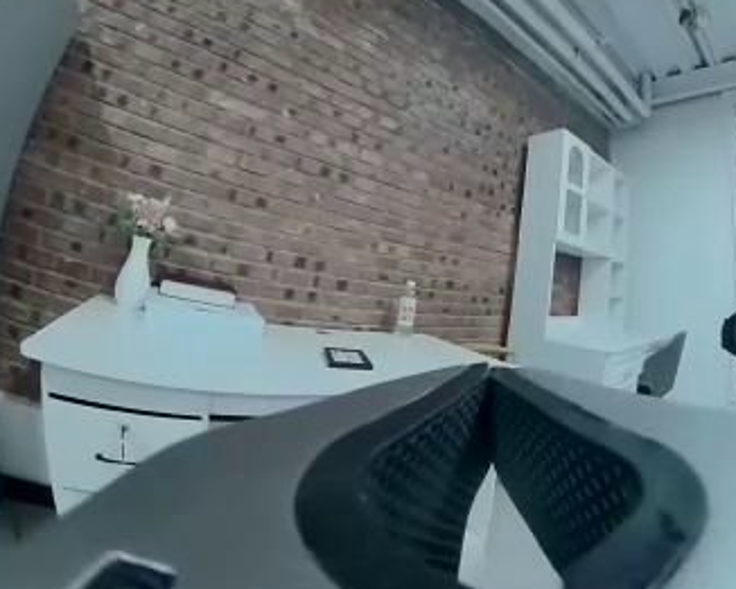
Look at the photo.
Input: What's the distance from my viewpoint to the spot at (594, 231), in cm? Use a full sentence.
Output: Relative to the camera, the spot at (594, 231) sits at a depth of 174.7 cm.
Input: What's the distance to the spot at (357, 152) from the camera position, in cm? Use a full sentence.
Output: The camera sees the spot at (357, 152) at a depth of 134.4 cm.
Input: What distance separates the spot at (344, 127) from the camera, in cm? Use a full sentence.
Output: The spot at (344, 127) lies at roughly 130.0 cm from the camera.
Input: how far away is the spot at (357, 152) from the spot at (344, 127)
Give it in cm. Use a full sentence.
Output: The direct distance between the spot at (344, 127) and the spot at (357, 152) works out to 11.5 cm.
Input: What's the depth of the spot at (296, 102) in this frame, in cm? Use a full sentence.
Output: The spot at (296, 102) lies at roughly 120.5 cm from the camera.
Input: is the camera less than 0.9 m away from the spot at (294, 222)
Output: no
